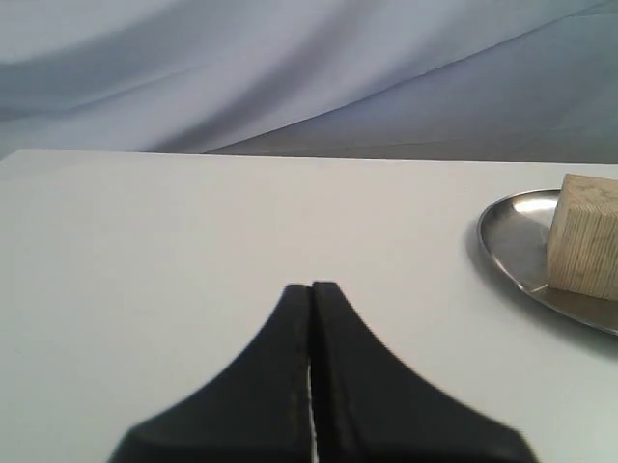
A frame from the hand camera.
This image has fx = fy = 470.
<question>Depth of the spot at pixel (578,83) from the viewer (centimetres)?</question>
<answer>approx. 99.5 centimetres</answer>
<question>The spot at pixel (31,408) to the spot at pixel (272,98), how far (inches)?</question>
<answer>approx. 33.7 inches</answer>
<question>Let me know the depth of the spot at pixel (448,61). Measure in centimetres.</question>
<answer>approx. 99.7 centimetres</answer>
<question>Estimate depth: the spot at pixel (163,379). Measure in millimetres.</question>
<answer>approx. 345 millimetres</answer>
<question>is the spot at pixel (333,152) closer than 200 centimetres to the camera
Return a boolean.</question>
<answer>true</answer>
